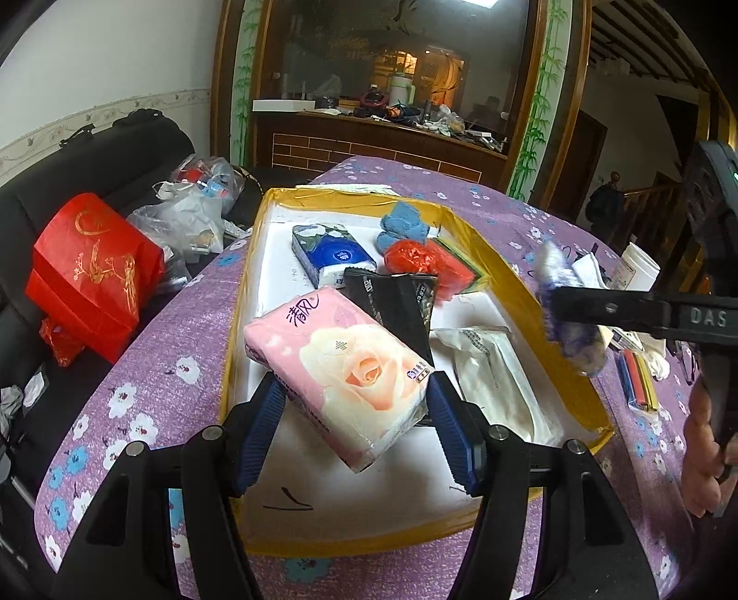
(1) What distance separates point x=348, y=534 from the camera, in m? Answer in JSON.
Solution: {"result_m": 0.102}
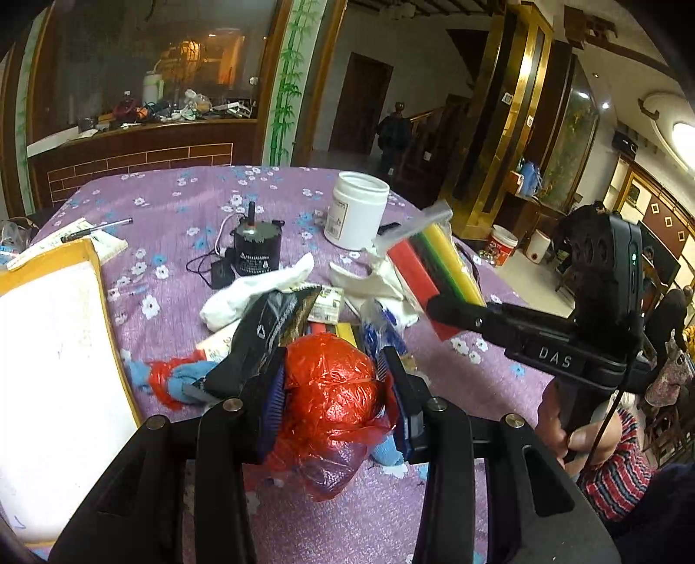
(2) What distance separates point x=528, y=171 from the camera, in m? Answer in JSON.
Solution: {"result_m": 1.893}
